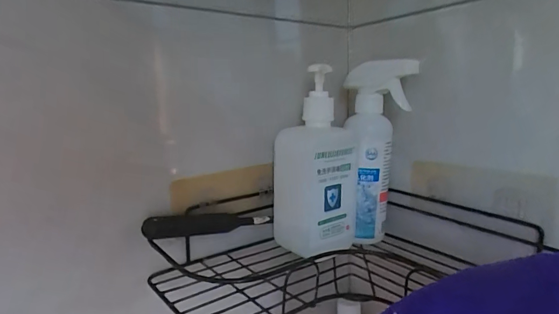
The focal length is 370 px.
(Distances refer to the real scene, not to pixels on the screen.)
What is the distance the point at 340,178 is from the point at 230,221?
0.122 meters

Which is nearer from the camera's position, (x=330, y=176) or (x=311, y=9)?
(x=330, y=176)

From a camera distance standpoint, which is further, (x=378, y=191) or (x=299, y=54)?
(x=299, y=54)

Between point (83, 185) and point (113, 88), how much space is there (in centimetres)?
8.1

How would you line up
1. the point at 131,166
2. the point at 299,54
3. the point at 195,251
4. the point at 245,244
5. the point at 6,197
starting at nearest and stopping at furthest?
the point at 6,197, the point at 131,166, the point at 195,251, the point at 245,244, the point at 299,54

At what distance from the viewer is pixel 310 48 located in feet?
1.941

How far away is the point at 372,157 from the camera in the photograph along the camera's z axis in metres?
0.410

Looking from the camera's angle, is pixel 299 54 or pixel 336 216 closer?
pixel 336 216

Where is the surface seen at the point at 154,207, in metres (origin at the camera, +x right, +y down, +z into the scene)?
(-0.111, 0.045, 0.331)

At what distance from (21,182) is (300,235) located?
245 mm

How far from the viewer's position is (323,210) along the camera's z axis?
0.380 metres

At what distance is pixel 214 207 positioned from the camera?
388 millimetres

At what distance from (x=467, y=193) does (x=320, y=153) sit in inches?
6.53

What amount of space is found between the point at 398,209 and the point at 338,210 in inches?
3.72

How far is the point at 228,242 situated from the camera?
1.272 feet

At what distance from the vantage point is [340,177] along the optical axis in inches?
15.38

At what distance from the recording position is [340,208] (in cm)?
39.5

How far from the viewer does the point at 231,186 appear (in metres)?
0.392

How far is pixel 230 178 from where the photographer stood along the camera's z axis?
38.9cm

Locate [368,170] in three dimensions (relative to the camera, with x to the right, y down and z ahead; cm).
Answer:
(9.8, 1.5, 41.1)

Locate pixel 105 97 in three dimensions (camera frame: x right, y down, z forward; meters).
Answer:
(-0.138, -0.048, 0.297)

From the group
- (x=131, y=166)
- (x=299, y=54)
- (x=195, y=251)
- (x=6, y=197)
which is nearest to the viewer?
(x=6, y=197)

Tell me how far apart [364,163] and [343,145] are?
0.147 feet
